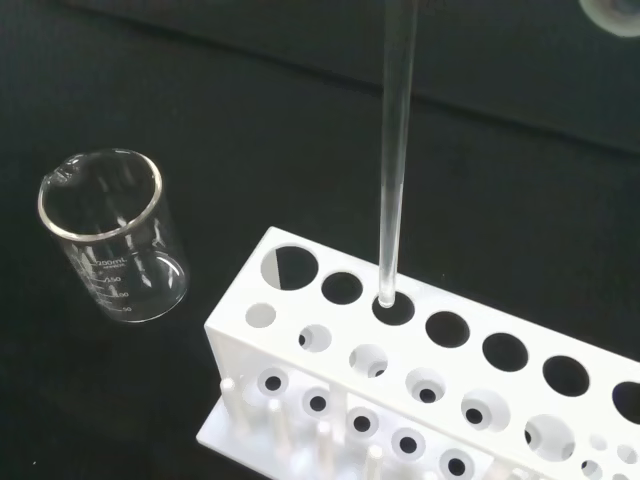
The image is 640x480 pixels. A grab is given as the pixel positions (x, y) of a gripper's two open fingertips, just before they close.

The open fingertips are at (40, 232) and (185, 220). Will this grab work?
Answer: Yes

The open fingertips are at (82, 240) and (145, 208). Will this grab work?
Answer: No

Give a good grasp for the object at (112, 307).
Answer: [[37, 248], [183, 194]]

